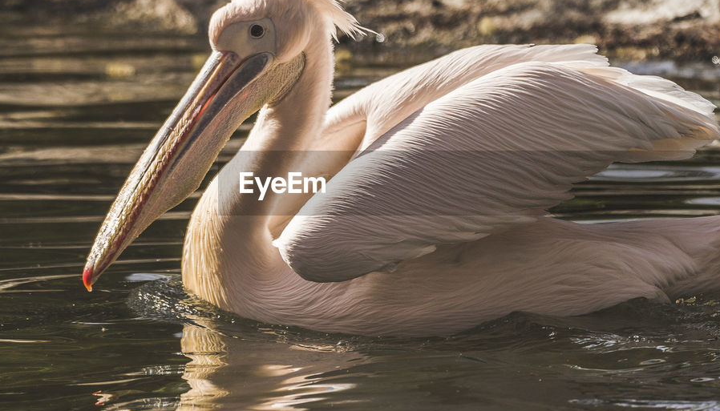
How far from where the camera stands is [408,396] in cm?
304

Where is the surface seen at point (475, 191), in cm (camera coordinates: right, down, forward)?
(30, -4, 340)

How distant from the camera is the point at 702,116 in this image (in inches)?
141

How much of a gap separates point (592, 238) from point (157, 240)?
1.78 metres

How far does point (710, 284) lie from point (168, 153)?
1.61 m

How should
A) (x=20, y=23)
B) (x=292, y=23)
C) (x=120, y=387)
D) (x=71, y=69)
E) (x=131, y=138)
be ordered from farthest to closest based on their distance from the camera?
(x=20, y=23), (x=71, y=69), (x=131, y=138), (x=292, y=23), (x=120, y=387)

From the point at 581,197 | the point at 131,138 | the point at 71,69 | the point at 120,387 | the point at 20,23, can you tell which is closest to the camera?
the point at 120,387

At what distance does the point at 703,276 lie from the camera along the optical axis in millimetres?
3749

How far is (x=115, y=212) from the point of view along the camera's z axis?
11.8 ft

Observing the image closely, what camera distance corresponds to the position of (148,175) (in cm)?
362

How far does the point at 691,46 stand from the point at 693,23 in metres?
0.23

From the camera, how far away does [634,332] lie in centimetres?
353

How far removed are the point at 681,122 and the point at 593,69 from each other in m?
0.31

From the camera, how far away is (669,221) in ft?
12.5

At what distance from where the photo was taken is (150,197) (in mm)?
3590

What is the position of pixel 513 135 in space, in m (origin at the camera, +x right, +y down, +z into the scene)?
(0.41, -0.19, 3.45)

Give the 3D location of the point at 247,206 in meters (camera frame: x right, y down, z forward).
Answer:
(-0.32, 0.00, 3.73)

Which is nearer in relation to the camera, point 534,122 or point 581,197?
point 534,122

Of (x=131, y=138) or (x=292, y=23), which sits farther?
(x=131, y=138)

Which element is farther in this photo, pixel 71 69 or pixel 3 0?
pixel 3 0

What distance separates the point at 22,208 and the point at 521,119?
2371 mm

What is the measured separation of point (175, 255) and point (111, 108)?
270 centimetres

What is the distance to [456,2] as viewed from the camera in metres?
9.28
